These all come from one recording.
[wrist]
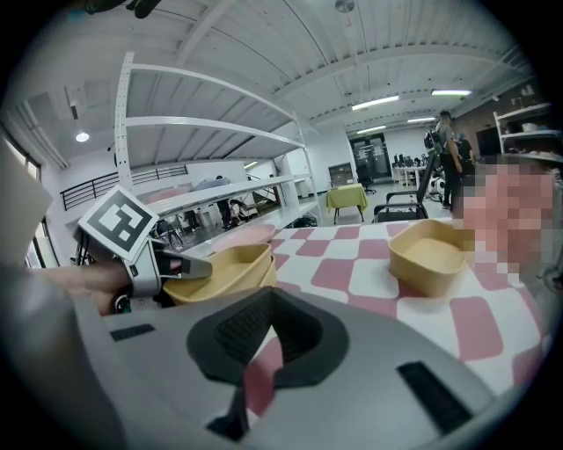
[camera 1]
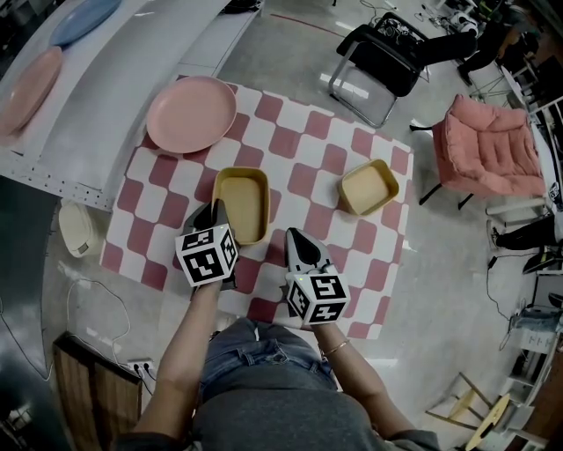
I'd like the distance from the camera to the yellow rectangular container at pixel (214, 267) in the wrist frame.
23.5 cm
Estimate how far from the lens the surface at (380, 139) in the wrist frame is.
398.9 cm
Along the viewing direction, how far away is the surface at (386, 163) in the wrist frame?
417.7 cm
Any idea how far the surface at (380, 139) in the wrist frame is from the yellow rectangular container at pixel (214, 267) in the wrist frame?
679.0 cm
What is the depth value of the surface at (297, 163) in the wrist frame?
500.1 cm
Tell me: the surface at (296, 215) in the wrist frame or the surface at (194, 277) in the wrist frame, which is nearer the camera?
The surface at (194, 277) in the wrist frame
